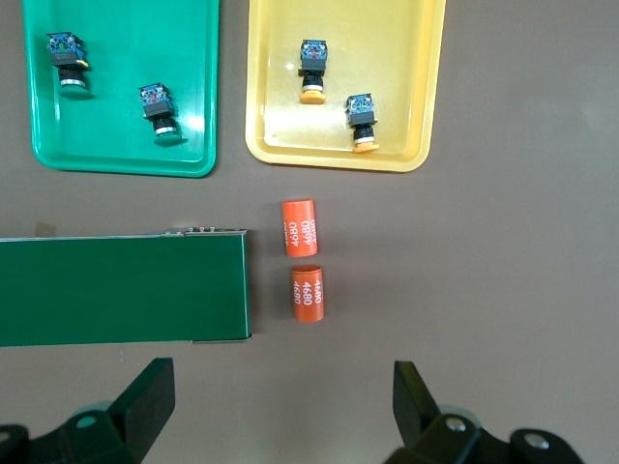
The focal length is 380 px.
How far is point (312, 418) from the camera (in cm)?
63.2
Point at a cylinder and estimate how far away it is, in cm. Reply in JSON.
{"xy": [308, 295], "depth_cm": 55.4}
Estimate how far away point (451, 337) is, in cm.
62.0
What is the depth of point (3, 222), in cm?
55.4
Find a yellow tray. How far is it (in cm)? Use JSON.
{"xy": [383, 43], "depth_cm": 53.8}
